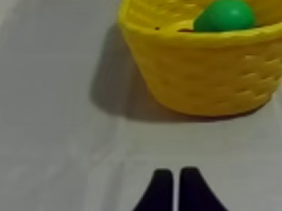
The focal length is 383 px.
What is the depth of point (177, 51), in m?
0.338
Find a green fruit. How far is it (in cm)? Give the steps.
Position in the image: (225, 16)
Edges: (199, 14), (254, 14)
Size in the image = 254 - 199 = 55 px
Actual size ≈ 6.9 cm
Distance from the camera = focal length * actual size / size in the image = 383 * 6.9 / 55 = 48.0 cm
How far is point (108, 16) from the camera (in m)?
0.597
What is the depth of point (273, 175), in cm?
32.9
